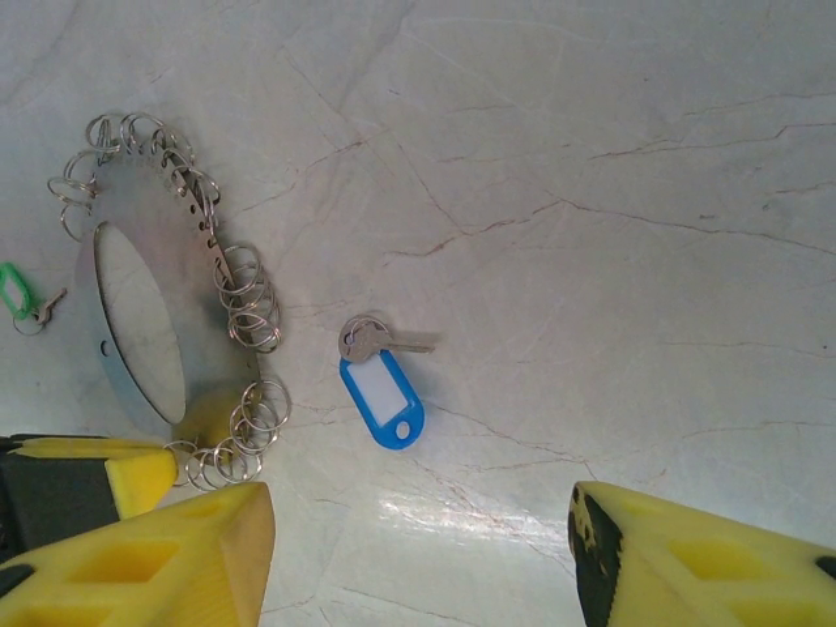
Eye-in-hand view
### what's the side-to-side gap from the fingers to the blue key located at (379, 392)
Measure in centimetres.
Approximately 1.4 cm left.

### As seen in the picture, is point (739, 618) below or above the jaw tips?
Point (739, 618) appears below the jaw tips in the picture.

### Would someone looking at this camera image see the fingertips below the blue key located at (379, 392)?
Yes.

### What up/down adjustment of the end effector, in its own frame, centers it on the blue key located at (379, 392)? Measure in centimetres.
Shift 3.9 cm down.

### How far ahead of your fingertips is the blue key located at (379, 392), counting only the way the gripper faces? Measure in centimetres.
It's 9.2 cm.

